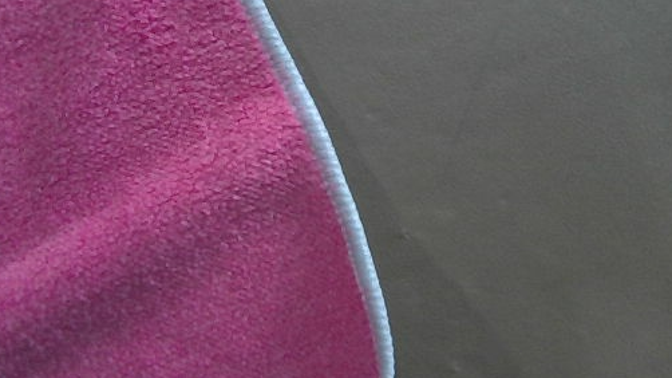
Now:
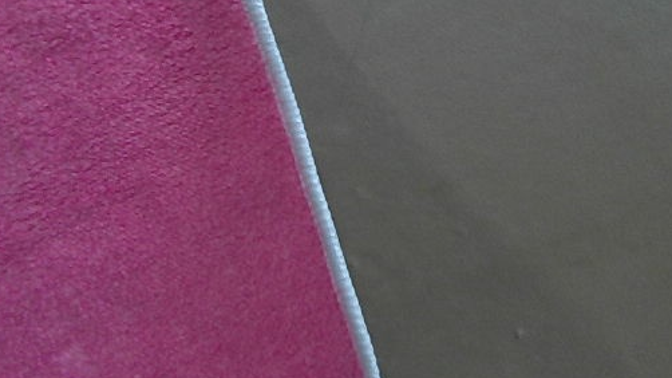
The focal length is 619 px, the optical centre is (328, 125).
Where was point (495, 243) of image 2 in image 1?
[622, 350]
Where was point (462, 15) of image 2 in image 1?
[587, 87]
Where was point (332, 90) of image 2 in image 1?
[434, 167]
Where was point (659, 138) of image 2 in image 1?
out of view
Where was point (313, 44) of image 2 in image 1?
[414, 114]
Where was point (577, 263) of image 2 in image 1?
out of view
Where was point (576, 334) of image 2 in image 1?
out of view
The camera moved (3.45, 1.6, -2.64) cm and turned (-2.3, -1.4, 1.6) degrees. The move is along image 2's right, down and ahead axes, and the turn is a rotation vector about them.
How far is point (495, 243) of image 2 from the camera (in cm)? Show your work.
Match in image 1: (622, 350)
Lens distortion: small
With the camera's turn undone = (622, 350) rotated by (2.3, 1.4, -1.6) degrees = (642, 316)
Disparity in x = 642 - 495 = 147 px
Pixels from centre = 642 - 328 = 314 px
Depth = (focal length · move right - pixels from centre · move ahead) / disparity = (619 · 3.45 - 314 · (-2.64)) / 147 = (2135.55 - (-828.96)) / 147 = 2964.51 / 147 = 20.2 cm
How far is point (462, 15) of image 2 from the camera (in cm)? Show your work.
Match in image 1: (587, 87)
Lens distortion: small
With the camera's turn undone = (587, 87) rotated by (2.3, 1.4, -1.6) degrees = (604, 54)
Disparity in x = 604 - 462 = 142 px
Pixels from centre = 604 - 328 = 276 px
Depth = (focal length · move right - pixels from centre · move ahead) / disparity = (619 · 3.45 - 276 · (-2.64)) / 142 = (2135.55 - (-728.64)) / 142 = 2864.19 / 142 = 20.2 cm
